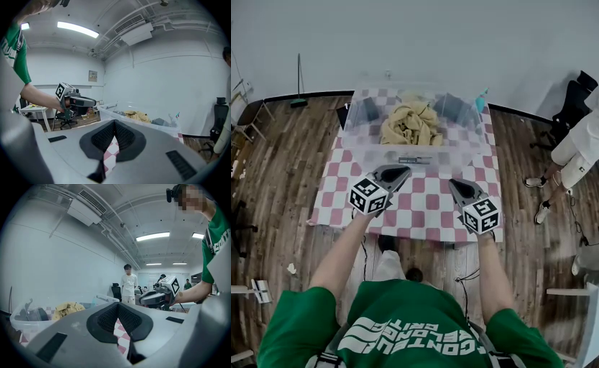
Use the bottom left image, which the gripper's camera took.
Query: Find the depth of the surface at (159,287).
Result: Around 22cm
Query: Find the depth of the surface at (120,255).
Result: Around 319cm
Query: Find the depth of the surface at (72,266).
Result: Around 123cm
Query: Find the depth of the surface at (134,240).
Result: Around 202cm
